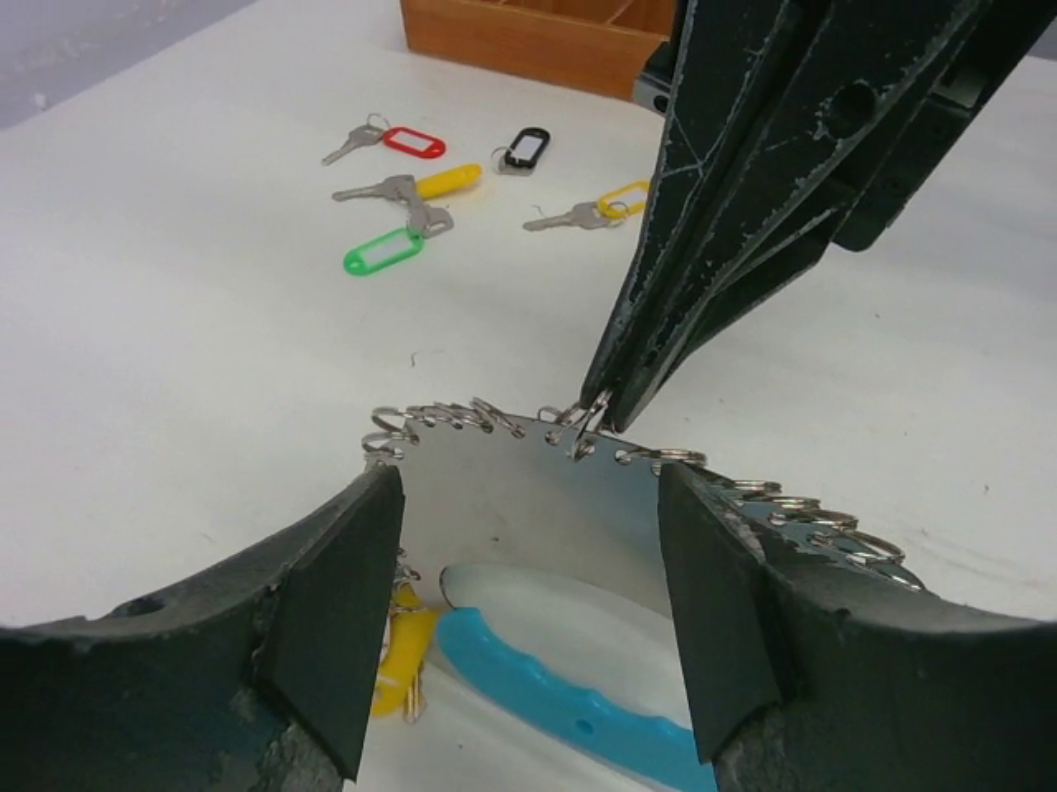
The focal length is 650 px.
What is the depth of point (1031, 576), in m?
0.251
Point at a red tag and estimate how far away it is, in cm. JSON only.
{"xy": [402, 139], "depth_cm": 44.5}
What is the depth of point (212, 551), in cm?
25.9
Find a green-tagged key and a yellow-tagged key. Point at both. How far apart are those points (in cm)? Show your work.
Green-tagged key: pixel (393, 246), depth ≈ 37.3 cm
Yellow-tagged key: pixel (453, 180), depth ≈ 40.3 cm
Difference in the image plane ≈ 5.7 cm
Depth difference = 40.3 - 37.3 = 3.0 cm
Total distance = √(difference in the image plane² + depth difference²) = √(5.7² + 3.0²) = 6.4 cm
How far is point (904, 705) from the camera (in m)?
0.052
